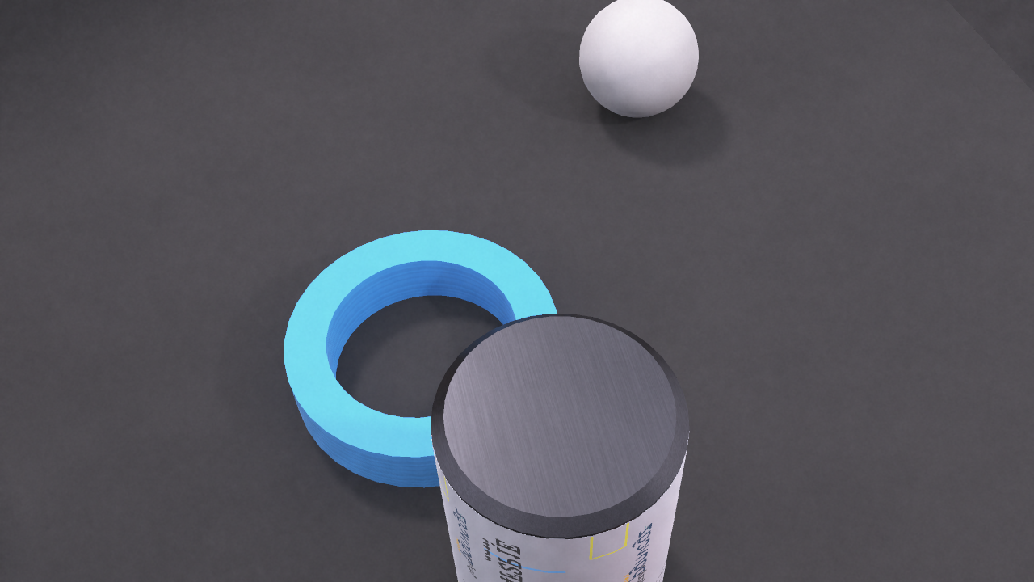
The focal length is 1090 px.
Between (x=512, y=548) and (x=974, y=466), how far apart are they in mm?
210

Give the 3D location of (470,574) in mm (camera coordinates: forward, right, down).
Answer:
(344, -15, 89)

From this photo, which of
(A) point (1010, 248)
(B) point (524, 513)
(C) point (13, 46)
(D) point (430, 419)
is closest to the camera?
(B) point (524, 513)

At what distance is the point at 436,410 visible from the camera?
31.4 centimetres

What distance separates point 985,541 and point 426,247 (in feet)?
0.80

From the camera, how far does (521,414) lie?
12.18 inches

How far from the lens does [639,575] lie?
331 mm

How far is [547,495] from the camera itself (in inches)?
11.57

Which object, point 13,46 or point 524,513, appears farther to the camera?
point 13,46

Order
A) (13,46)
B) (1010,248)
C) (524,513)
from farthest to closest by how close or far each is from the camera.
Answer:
1. (13,46)
2. (1010,248)
3. (524,513)

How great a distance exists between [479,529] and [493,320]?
0.557ft

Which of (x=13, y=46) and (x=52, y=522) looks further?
(x=13, y=46)

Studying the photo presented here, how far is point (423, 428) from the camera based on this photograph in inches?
16.02

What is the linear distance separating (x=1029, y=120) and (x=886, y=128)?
6.9 centimetres

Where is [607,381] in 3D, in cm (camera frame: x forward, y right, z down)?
(31.5, 2.6, 2.6)

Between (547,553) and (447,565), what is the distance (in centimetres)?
11.0

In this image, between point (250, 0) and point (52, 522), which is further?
point (250, 0)

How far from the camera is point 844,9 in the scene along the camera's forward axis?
58.3 centimetres

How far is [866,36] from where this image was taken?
56.9cm

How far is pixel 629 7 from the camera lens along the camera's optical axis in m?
0.50

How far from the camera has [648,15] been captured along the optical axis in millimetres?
497

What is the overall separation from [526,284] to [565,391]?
0.14 m

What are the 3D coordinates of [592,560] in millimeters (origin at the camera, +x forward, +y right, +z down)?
(304, 21, 75)
